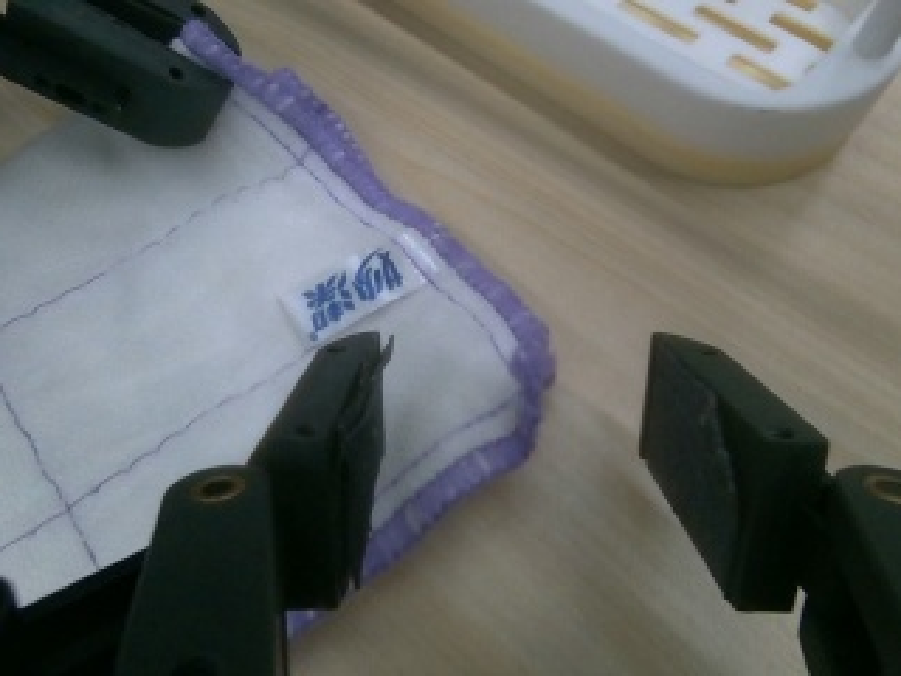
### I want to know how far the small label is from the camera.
~4.9 inches

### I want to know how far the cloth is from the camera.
~5.2 inches

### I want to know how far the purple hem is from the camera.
~5.5 inches

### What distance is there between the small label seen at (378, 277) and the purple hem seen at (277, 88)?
~2.1 inches

